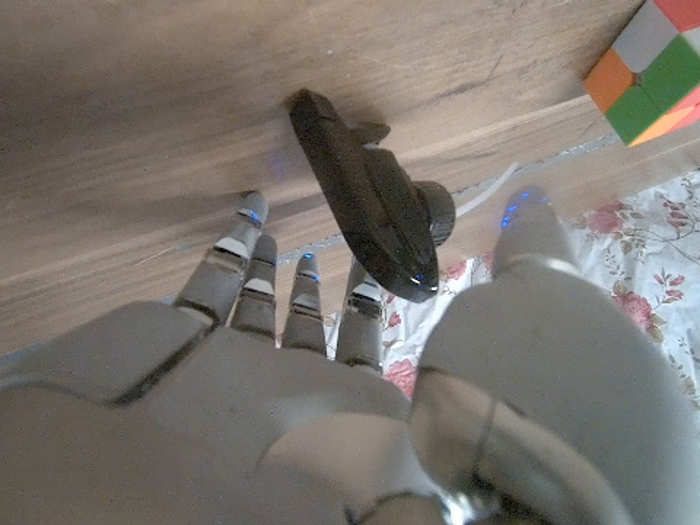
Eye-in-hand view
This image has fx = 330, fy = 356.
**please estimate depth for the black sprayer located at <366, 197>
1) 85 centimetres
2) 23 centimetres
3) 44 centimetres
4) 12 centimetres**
4

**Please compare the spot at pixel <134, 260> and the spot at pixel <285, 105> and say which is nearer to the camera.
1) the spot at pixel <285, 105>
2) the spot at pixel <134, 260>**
1

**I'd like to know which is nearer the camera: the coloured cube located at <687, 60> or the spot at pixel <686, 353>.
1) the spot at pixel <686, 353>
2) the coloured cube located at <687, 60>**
2

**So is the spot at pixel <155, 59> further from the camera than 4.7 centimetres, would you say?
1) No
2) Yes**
2

